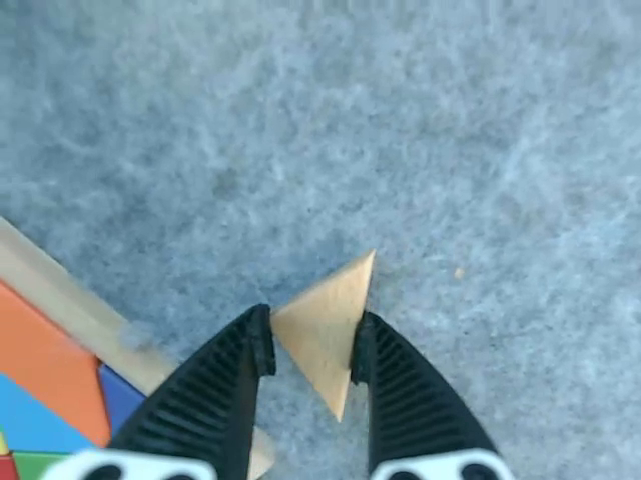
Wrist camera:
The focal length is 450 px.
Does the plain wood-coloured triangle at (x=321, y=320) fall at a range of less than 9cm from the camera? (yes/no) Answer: no
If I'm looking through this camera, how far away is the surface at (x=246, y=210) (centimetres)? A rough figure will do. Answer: around 12cm
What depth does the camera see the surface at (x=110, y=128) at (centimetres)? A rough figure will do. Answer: around 12cm
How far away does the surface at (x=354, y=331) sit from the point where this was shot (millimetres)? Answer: around 117mm
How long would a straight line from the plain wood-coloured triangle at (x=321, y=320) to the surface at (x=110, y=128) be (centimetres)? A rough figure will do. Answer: around 8cm
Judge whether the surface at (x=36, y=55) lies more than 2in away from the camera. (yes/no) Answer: yes
